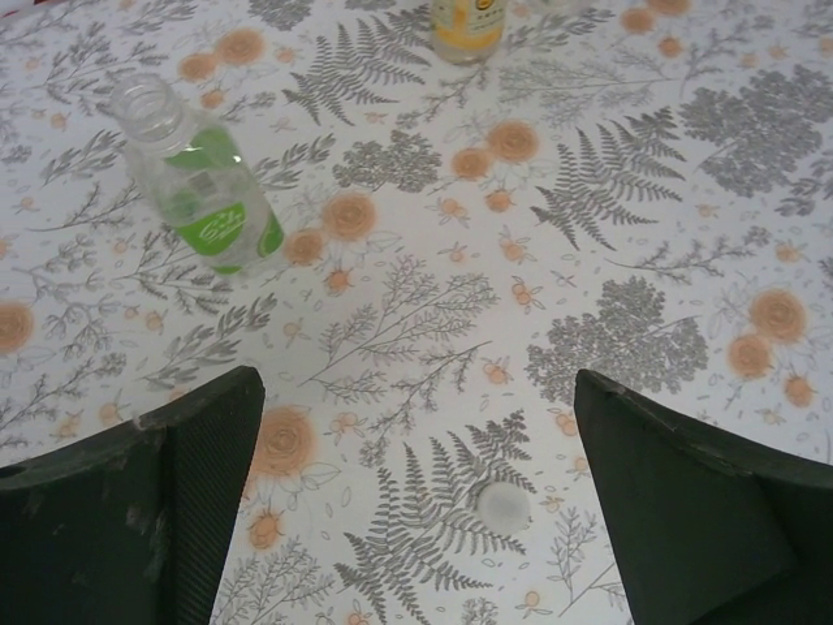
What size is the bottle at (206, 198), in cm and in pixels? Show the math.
Physical size ≈ 13.6 cm
Opposite edges: (134, 74), (246, 267)
Apparent size = √((246 − 134)² + (267 − 74)²) = 223 px
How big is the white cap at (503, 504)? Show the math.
Physical size ≈ 3.2 cm
Opposite edges: (503, 482), (503, 534)
Apparent size = 534 − 482 = 52 px
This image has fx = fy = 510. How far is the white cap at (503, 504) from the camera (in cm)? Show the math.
Depth = focal length × physical size / apparent size = 510 × 3.2 / 52 = 31.4 cm
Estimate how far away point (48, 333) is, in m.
0.36
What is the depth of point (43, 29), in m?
0.45
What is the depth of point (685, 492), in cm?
8.6
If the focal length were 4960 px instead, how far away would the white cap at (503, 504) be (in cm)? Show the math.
Depth = focal length × physical size / apparent size = 4960 × 3.2 / 52 = 305.2 cm
